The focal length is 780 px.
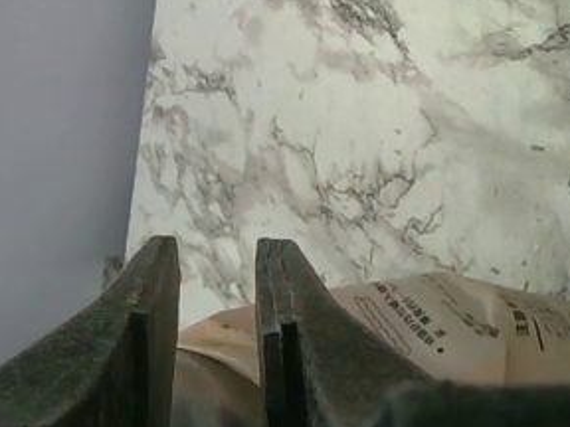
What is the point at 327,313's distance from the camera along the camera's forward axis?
0.105 metres

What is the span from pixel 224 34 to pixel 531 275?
12.91 inches

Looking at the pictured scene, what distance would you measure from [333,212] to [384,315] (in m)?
0.230

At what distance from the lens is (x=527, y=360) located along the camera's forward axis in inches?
8.79

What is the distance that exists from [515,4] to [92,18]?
47.8 cm

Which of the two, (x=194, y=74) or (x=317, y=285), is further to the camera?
(x=194, y=74)

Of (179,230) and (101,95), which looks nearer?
(179,230)

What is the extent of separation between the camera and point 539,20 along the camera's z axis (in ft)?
1.058

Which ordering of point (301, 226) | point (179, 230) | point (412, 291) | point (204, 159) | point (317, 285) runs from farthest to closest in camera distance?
point (179, 230), point (204, 159), point (301, 226), point (412, 291), point (317, 285)

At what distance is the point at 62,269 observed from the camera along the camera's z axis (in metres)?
0.786

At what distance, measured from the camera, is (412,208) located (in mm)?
394

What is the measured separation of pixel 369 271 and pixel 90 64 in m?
0.413

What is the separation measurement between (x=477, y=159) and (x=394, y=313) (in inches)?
5.84

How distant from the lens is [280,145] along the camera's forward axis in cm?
50.7

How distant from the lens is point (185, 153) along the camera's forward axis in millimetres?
641

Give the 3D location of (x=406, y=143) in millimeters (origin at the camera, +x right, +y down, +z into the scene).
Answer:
(62, -36, 398)

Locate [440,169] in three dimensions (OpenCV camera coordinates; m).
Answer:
(0.074, -0.022, 0.376)

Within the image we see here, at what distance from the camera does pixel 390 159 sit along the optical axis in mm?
409

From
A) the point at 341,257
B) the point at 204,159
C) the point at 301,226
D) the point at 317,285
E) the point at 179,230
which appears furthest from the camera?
the point at 179,230

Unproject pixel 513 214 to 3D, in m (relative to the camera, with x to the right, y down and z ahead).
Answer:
(0.097, 0.000, 0.338)

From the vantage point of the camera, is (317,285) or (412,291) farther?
(412,291)

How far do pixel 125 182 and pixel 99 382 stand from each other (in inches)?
28.19

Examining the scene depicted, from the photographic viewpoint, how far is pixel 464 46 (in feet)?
1.184
